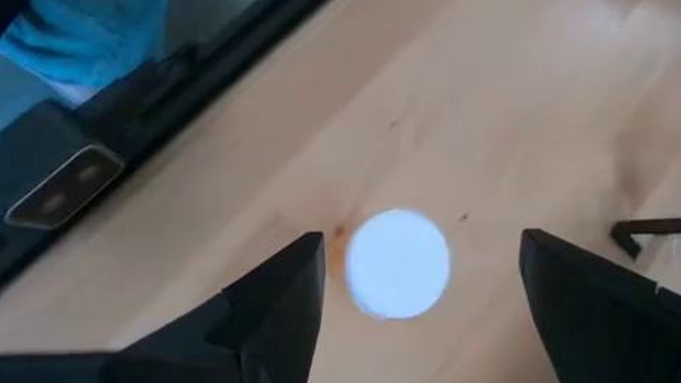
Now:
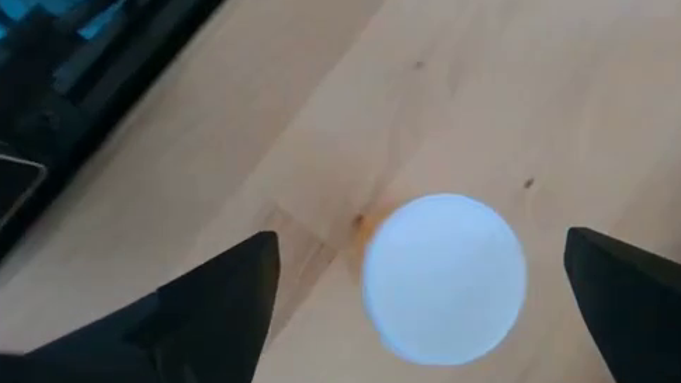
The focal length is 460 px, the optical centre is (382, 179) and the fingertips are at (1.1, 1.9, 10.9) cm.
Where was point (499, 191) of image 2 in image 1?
[443, 218]
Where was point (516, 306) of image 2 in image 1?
[441, 287]
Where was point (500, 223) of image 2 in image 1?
[440, 239]
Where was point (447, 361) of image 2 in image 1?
[397, 315]
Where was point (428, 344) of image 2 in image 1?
[386, 304]
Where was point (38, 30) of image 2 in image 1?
[148, 71]
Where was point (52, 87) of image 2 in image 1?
[134, 109]
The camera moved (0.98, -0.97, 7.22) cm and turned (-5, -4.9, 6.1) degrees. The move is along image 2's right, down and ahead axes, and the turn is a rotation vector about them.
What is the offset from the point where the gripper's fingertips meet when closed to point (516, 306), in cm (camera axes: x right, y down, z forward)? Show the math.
Same point in image 1: (441, 287)
Lens distortion: small
Without the rotation = (441, 287) rotated by (5, 4.9, -6.1) degrees = (489, 238)
Parallax in y = 238 - 306 = -68 px
Pixels from centre = 238 - 179 = 59 px
Depth = (focal length * move down - pixels from centre * move ahead) / parallax = (460 * (-0.97) - 59 * 7.22) / (-68) = (-446.2 - 425.98) / (-68) = -872.18 / (-68) = 12.8 cm
Right of the camera = (x - centre x) * depth / focal length = (516 - 382) * 12.8 / 460 = 3.7 cm
Down from the camera = (y - centre y) * depth / focal length = (306 - 179) * 12.8 / 460 = 3.5 cm
From the fingertips = (right, down, depth) - fingertips = (3.7, 3.5, 12.8) - (1.1, 1.9, 10.9) = (2.6, 1.6, 1.9) cm
Would closing now pinch that exact spot? no
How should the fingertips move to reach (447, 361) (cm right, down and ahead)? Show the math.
Same point in image 1: (397, 315)
Lens distortion: small
Without the rotation = (397, 315) rotated by (5, 4.9, -6.1) degrees = (448, 269)
Parallax in y = 269 - 361 = -92 px
Pixels from centre = 269 - 179 = 90 px
Depth = (focal length * move down - pixels from centre * move ahead) / parallax = (460 * (-0.97) - 90 * 7.22) / (-92) = (-446.2 - 649.8) / (-92) = -1096 / (-92) = 11.9 cm
Right of the camera = (x - centre x) * depth / focal length = (447 - 382) * 11.9 / 460 = 1.7 cm
Down from the camera = (y - centre y) * depth / focal length = (361 - 179) * 11.9 / 460 = 4.7 cm
From the fingertips = (right, down, depth) - fingertips = (1.7, 4.7, 11.9) - (1.1, 1.9, 10.9) = (0.6, 2.8, 1.0) cm
Would closing now pinch that exact spot? no
